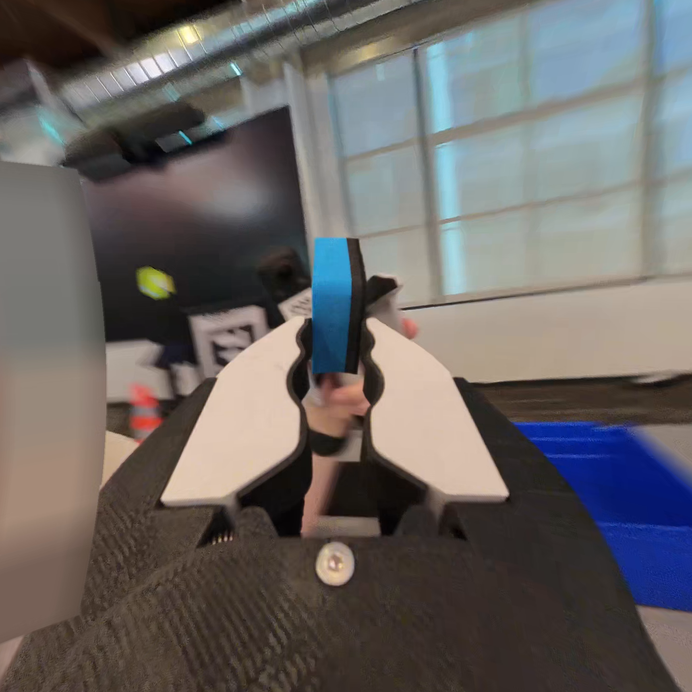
Q: please estimate depth for the blue bin at x=632, y=507
A: 1.5 feet
Q: Any idea how far the blue bin at x=632, y=507 is from the surface at x=481, y=190?
A: 8.9 feet
Q: In terms of distance from the camera, does the surface at x=32, y=148 exceed the surface at x=613, y=40? Reply YES or NO.
A: YES
Q: Which is further into the scene, the surface at x=507, y=444 or the surface at x=504, y=259?
A: the surface at x=504, y=259
Q: What depth does the camera see the surface at x=312, y=200 at?
A: 8.6 feet
Q: What is the distance between the surface at x=504, y=259 and the surface at x=613, y=40, measured point to point?
A: 5.1 feet
